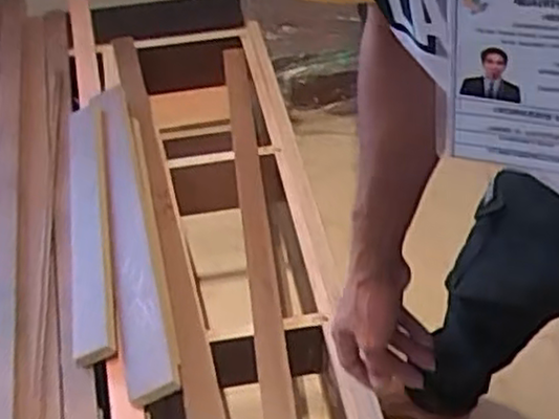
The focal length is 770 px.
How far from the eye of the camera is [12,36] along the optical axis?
1.486 metres

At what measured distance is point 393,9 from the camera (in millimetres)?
393

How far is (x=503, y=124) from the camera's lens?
299mm

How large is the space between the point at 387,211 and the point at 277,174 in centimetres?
59.2

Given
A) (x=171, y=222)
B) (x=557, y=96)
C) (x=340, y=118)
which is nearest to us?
(x=557, y=96)

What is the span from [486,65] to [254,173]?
0.959 metres

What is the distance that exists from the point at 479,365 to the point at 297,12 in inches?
43.41

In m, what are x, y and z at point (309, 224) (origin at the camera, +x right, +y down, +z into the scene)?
(0.046, 0.023, 1.156)

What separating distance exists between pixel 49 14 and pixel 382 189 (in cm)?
110.4

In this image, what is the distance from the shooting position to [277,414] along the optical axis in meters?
0.920

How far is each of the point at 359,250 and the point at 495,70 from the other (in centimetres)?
41.9

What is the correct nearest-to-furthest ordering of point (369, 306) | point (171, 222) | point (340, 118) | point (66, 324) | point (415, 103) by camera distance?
point (415, 103) < point (369, 306) < point (66, 324) < point (171, 222) < point (340, 118)

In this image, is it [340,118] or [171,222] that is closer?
[171,222]

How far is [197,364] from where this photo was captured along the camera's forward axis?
981 millimetres

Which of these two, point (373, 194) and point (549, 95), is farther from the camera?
point (373, 194)

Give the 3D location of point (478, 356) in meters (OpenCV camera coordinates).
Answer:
(0.263, 0.195, 1.015)

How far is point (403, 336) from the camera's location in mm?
789

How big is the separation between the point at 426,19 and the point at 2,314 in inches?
32.53

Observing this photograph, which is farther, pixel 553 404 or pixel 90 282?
pixel 553 404

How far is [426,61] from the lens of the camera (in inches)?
16.10

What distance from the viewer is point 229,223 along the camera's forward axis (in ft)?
5.037

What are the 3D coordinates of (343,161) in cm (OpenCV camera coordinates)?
(14.2, -10.6, 170.5)

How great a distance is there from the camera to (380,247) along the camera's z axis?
699 millimetres
